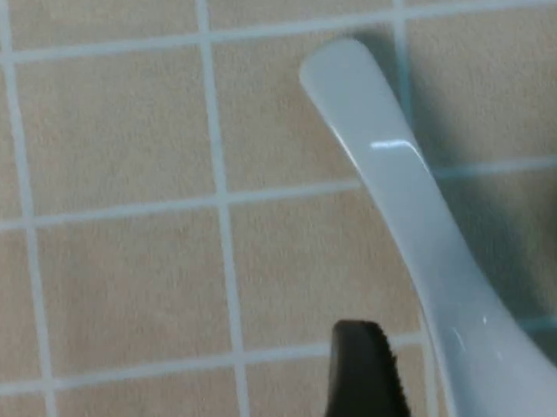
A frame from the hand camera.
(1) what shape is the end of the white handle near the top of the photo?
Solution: rounded
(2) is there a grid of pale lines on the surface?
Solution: yes, pale lines cross the surface in a grid.
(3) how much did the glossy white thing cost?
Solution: can't tell from the photo
(4) How much distance lies between the point at (218,335) and the spoon @ (404,201), point to point? A rough figure will do.
Solution: about 55 millimetres
(5) For this image, determine the depth of the spoon @ (404,201). A rough figure will do.
Solution: about 167 millimetres
(6) Let me know the depth of the point at (170,137). A rough figure will do.
Solution: about 165 millimetres
